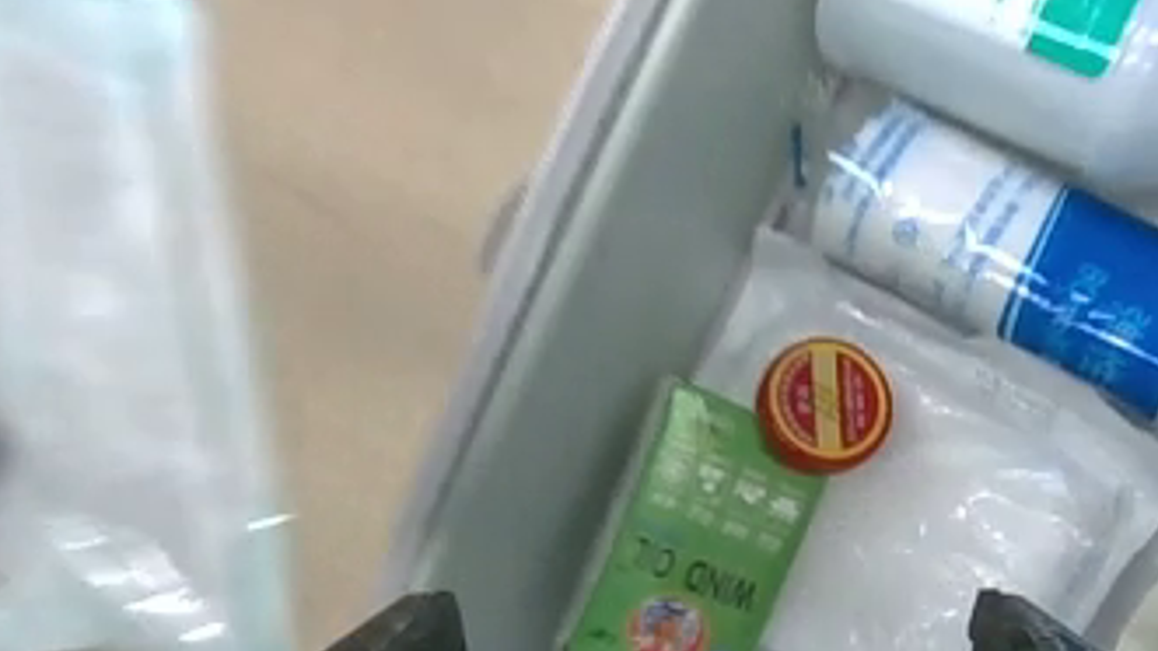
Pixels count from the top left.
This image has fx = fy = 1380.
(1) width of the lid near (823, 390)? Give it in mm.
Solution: roughly 25 millimetres
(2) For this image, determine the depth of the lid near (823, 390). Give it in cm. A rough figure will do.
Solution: roughly 26 centimetres
